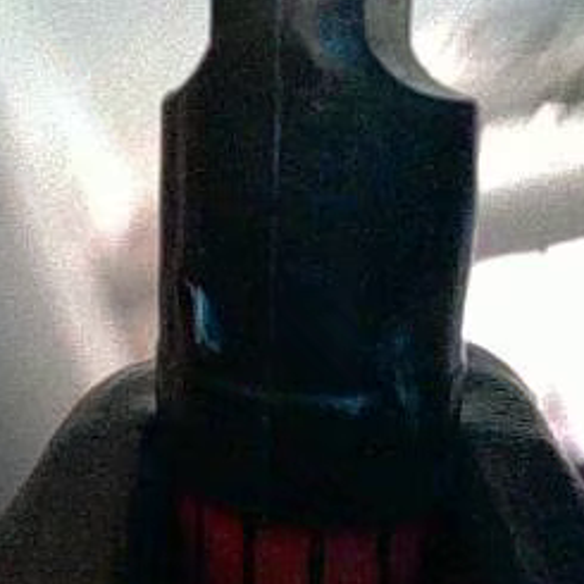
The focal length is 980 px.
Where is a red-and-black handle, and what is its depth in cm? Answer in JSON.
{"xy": [318, 163], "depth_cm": 6.1}
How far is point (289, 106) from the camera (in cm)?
6.1
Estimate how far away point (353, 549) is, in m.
0.067
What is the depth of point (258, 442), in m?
0.067
